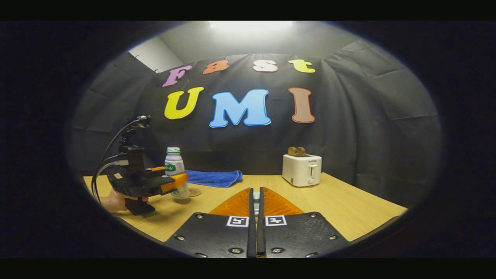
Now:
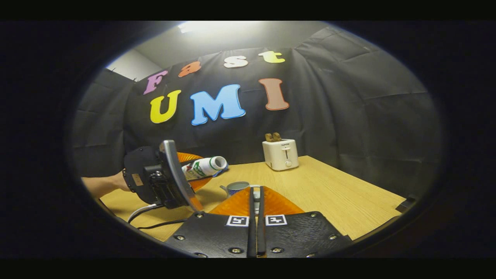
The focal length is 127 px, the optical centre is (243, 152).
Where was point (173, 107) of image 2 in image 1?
[192, 104]
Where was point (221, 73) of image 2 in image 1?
[250, 75]
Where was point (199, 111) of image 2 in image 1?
[220, 113]
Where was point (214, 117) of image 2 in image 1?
[235, 122]
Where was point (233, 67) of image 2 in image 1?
[262, 71]
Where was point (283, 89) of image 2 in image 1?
[311, 101]
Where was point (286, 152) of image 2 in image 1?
[312, 168]
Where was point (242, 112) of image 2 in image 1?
[268, 121]
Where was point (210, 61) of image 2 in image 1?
[239, 62]
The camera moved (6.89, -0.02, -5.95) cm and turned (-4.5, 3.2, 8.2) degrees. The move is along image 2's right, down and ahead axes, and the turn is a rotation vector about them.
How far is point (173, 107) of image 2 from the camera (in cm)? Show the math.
In image 1: (192, 104)
Lens distortion: too large to triangulate
Depth by eye ~ 83.1 cm
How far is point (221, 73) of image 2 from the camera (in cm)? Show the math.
In image 1: (250, 75)
Lens distortion: too large to triangulate
Depth by eye ~ 74.8 cm
